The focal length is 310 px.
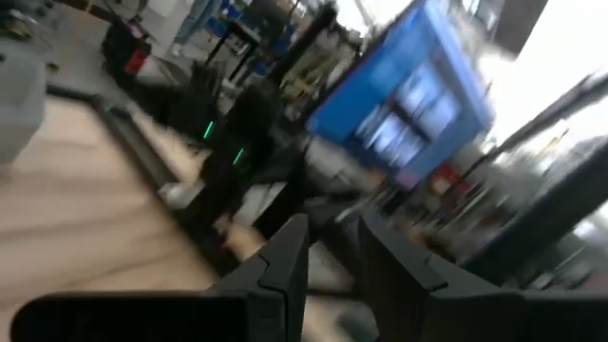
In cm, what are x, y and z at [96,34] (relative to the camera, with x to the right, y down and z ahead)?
(-220.6, -146.0, 319.5)

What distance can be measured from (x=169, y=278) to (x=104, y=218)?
13.9 cm

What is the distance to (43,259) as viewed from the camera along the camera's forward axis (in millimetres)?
371

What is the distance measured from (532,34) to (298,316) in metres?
3.353

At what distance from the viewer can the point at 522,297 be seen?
38 millimetres

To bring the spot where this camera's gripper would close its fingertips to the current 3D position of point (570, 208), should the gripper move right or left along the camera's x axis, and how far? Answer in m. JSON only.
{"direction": "right", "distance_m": 0.267}

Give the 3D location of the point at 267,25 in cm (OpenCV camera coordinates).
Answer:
(-53.2, -201.1, 414.7)

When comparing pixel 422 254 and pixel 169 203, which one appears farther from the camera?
pixel 169 203

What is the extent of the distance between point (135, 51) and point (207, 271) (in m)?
2.890

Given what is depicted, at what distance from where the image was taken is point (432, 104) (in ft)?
2.896

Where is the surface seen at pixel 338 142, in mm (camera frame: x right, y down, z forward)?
(84, -82, 817)

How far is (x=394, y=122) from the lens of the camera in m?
0.858

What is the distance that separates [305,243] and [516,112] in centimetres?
375.1

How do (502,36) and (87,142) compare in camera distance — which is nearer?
(87,142)

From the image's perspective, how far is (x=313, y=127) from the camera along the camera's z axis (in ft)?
2.436

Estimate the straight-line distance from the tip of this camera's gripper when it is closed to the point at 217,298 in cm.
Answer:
7.8

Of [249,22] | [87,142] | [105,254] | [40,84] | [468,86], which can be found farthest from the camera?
[249,22]

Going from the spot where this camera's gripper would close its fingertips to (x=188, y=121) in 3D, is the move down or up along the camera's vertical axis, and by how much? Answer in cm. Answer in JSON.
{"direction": "up", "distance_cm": 8.5}

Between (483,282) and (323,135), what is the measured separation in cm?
72.5

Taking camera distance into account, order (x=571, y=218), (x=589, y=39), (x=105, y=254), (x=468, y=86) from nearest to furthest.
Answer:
(x=571, y=218) < (x=105, y=254) < (x=468, y=86) < (x=589, y=39)

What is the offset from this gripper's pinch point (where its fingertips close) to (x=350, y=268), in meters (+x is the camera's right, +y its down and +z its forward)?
(0.110, 0.243, 0.742)

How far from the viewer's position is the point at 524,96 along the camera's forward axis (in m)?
3.032

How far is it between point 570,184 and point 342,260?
24.07 inches

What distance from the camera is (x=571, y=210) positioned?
320 mm

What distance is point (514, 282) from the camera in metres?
0.340

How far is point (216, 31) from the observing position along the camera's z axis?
4300mm

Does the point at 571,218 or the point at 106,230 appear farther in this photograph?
the point at 106,230
